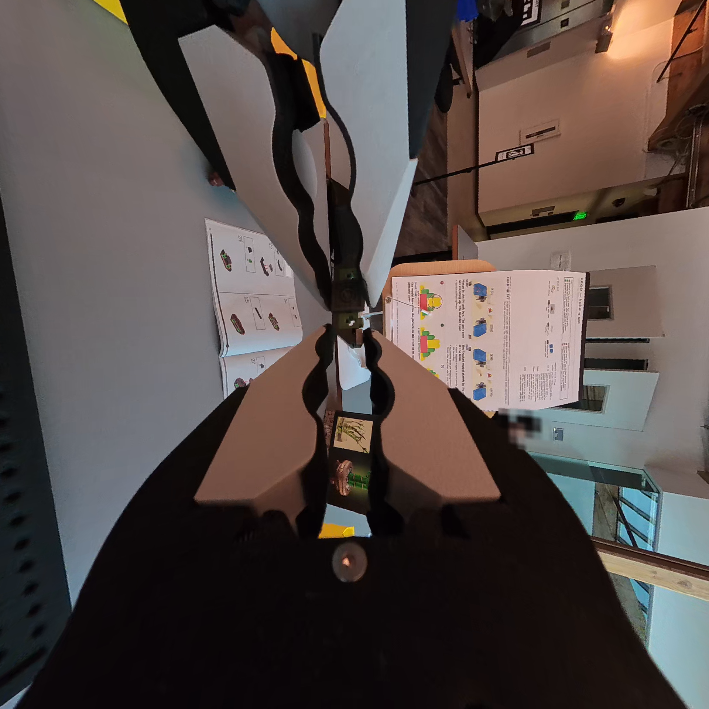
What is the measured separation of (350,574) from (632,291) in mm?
4856

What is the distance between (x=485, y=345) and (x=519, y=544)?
602 millimetres

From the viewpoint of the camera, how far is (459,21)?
1720 millimetres

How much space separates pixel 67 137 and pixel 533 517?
458mm

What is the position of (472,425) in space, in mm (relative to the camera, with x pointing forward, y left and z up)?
(81, -32, -19)

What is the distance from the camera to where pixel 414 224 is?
129.57 inches

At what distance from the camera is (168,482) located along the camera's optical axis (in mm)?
67

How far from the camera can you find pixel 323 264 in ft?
0.438

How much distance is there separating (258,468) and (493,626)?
0.171ft

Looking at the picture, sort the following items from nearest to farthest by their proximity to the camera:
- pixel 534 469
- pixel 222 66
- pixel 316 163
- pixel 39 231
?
pixel 534 469 → pixel 222 66 → pixel 39 231 → pixel 316 163

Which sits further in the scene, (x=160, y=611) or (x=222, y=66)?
(x=222, y=66)

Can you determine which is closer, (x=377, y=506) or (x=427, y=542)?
(x=427, y=542)

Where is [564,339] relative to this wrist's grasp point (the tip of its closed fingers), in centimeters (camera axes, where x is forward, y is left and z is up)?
(47.4, -44.4, 1.9)

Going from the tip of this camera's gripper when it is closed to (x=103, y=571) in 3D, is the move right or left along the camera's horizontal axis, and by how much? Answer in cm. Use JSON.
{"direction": "left", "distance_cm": 4.3}

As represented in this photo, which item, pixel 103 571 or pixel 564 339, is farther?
pixel 564 339

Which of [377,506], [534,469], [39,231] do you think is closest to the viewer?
[534,469]

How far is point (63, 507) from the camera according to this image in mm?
291

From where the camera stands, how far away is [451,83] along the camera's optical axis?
8.359ft

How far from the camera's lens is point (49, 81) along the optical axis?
0.276m

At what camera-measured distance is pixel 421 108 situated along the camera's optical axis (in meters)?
0.089

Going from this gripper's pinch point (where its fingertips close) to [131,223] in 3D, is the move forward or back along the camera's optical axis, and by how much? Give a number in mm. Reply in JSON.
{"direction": "forward", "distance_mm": 182}

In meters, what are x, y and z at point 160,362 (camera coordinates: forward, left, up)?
(0.365, 0.239, -0.009)

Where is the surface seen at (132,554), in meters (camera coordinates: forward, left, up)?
(0.054, 0.041, -0.037)

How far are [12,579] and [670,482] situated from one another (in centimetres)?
515.0

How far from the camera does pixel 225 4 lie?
0.083 metres

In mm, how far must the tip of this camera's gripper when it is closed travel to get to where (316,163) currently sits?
614

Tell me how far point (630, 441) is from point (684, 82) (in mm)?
5804
